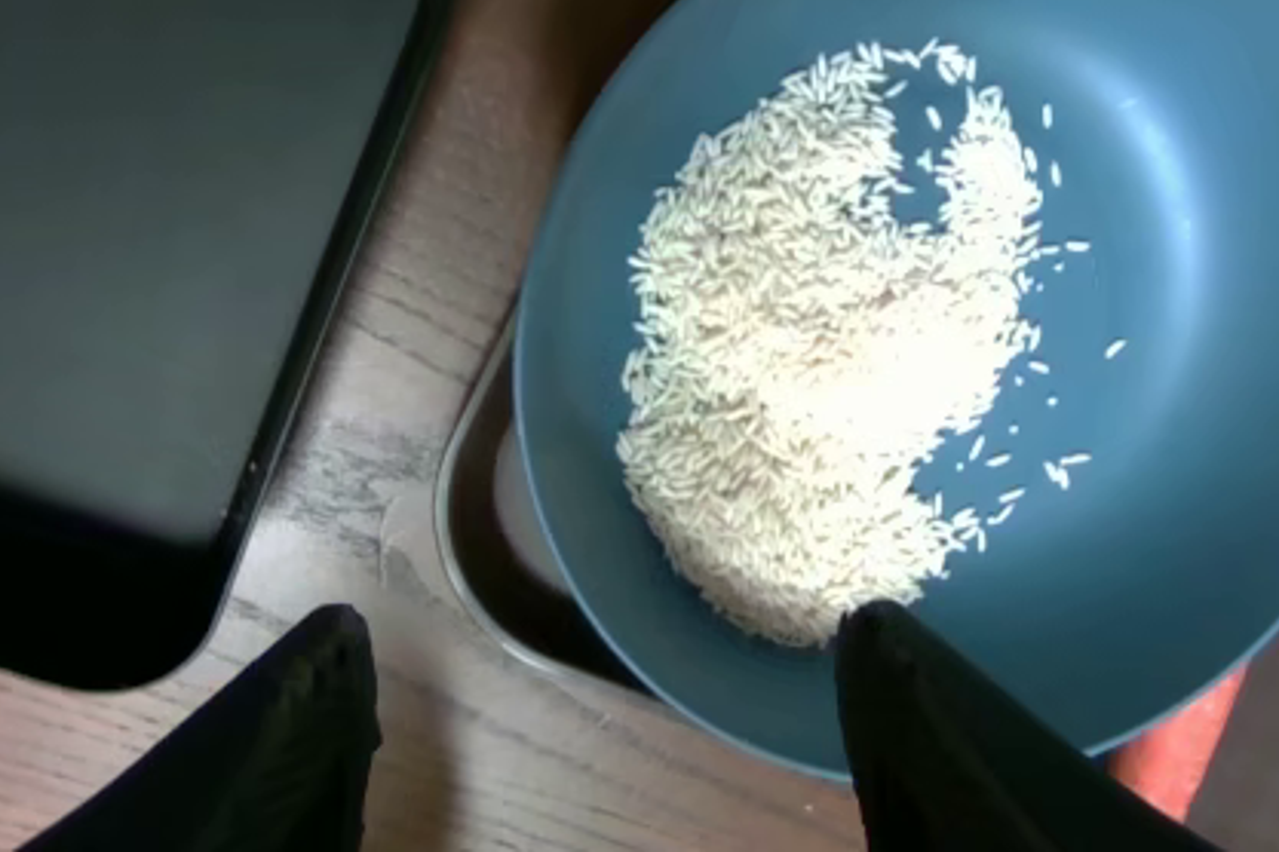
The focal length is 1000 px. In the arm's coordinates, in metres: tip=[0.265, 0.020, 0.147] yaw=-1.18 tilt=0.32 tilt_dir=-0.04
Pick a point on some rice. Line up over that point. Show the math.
Rice: at (829, 326)
Where the gripper would land: (532, 383)
Error right in the image ≈ 0.075 m
Error up in the image ≈ 0.003 m
Image right, in the arm's axes = (cos(yaw), sin(yaw)) = (cos(-1.18), sin(-1.18)) = (0.381, -0.925)
Image up, in the arm's axes = (-sin(yaw), cos(yaw)) = (0.925, 0.381)
Move = error right * image right + error up * image up = 0.075 * (0.381, -0.925) + 0.003 * (0.925, 0.381) = (0.031, -0.068) m
Goal = tip + move = (0.265, 0.020) + (0.031, -0.068) = (0.296, -0.048) m
Length of the move = sqrt(0.031^2 + (-0.068)^2) = 0.075 m
Lined up before moving (within 0.02 m)? 0.075 >= 0.02, so no
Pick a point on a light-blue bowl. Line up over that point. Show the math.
Light-blue bowl: at (1136, 22)
Where the gripper would land: (532, 383)
Error right in the image ≈ 0.138 m
Error up in the image ≈ 0.075 m
Image right, in the arm's axes = (cos(yaw), sin(yaw)) = (cos(-1.18), sin(-1.18)) = (0.381, -0.925)
Image up, in the arm's axes = (-sin(yaw), cos(yaw)) = (0.925, 0.381)
Move = error right * image right + error up * image up = 0.138 * (0.381, -0.925) + 0.075 * (0.925, 0.381) = (0.122, -0.099) m
Goal = tip + move = (0.265, 0.020) + (0.122, -0.099) = (0.387, -0.079) m
Length of the move = sqrt(0.122^2 + (-0.099)^2) = 0.157 m
Lined up before moving (within 0.02 m)? 0.157 >= 0.02, so no
